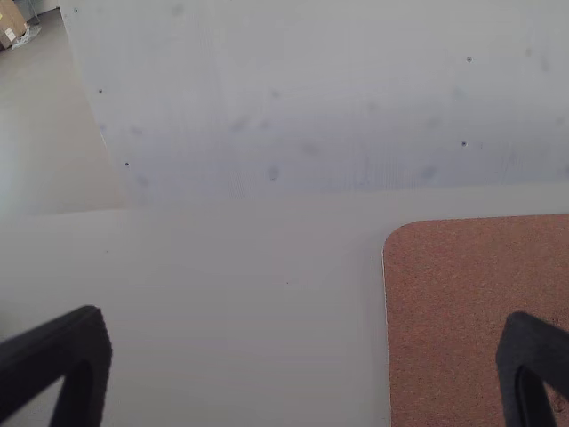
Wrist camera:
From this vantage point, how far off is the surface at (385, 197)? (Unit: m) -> 0.453
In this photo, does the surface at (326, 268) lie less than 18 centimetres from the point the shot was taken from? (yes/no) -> no
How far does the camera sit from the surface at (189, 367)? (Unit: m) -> 0.344
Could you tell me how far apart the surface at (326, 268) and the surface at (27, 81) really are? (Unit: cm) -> 367.1
